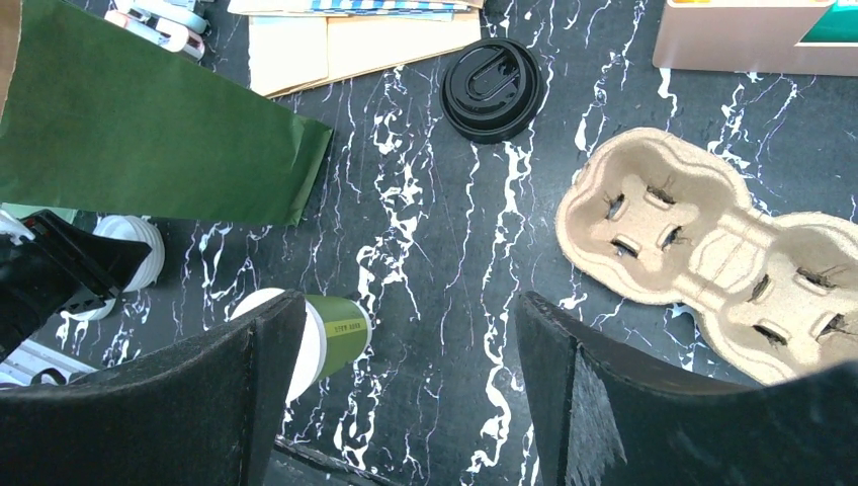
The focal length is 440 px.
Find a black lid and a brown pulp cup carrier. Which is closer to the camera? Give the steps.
Black lid: at (493, 88), depth: about 36.7 cm
Brown pulp cup carrier: at (666, 233), depth: about 31.7 cm
Comparison: 31.7 < 36.7
Answer: brown pulp cup carrier
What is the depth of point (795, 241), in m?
0.269
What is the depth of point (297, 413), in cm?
45.5
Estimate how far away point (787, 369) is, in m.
0.260
